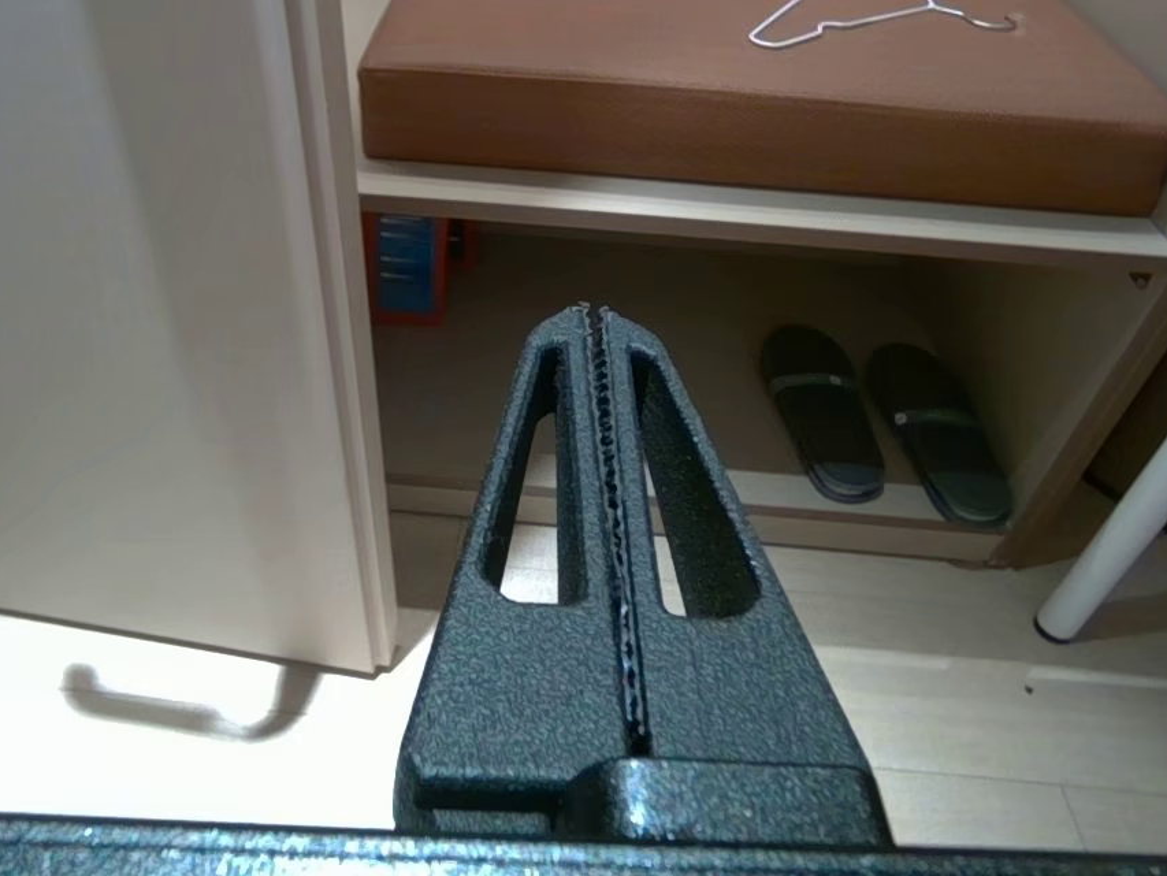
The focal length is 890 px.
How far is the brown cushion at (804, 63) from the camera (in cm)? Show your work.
Real span ≈ 65.7 cm
Edge pixels: (375, 31), (1161, 91)
Span in pixels = √((1161 - 375)² + (91 - 31)²) = 788 px
Depth = focal length × real span / span in pixels = 890 × 65.7 / 788 = 74.2 cm
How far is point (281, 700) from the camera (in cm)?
87.0
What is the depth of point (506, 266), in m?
1.253
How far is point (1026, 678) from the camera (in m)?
0.897
